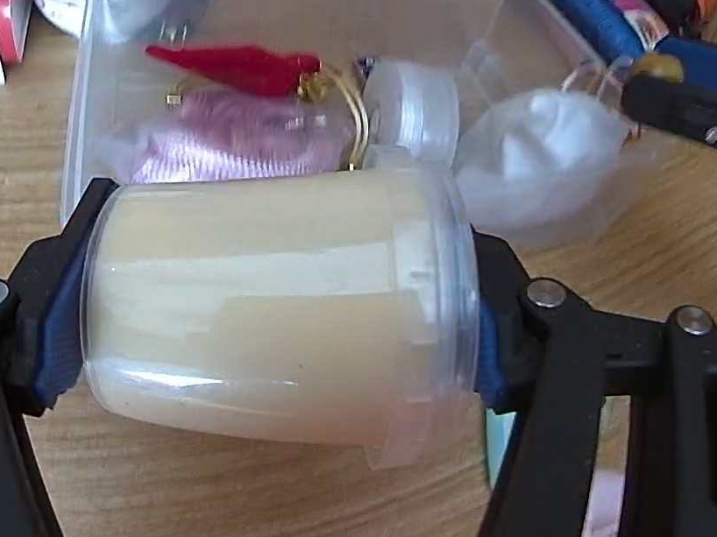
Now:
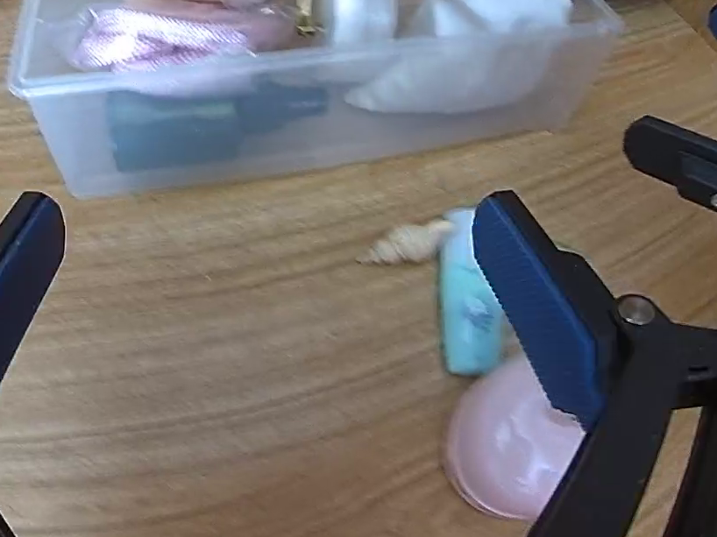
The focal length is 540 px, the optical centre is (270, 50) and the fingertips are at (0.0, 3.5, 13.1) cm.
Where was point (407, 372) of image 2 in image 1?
[453, 489]
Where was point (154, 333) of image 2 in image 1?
[207, 459]
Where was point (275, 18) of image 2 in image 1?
[336, 139]
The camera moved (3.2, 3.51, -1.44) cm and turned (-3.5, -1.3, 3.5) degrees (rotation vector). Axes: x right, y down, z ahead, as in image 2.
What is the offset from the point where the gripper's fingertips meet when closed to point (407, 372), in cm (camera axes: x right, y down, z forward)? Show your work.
Match in image 1: (453, 489)
Lens distortion: too large to triangulate
Depth by eye ≈ 16.7 cm
Right of the camera ≈ 5.0 cm
Down from the camera ≈ 11.8 cm
Offset = (right, down, depth) - fingertips = (5.0, 11.8, 16.7) - (0.0, 3.5, 13.1) = (5.0, 8.3, 3.6) cm
Between the fingers? no
